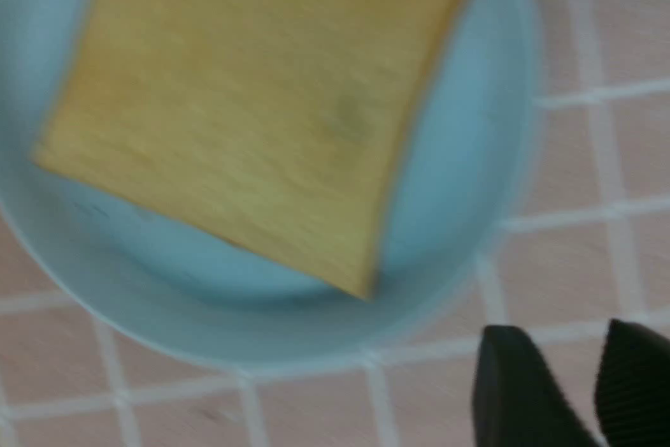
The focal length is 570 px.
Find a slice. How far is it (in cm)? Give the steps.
Position in the image: (230, 119)
Endpoints: (83, 37), (404, 139)
Size in the image = sqrt((404 - 83)^2 + (139 - 37)^2) = 337 px
Physical size ≈ 11.5 cm
Distance = focal length * physical size / size in the image = 570 * 11.5 / 337 = 19.5 cm
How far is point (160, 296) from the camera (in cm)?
20.5
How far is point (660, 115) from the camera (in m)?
0.210
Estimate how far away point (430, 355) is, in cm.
21.4
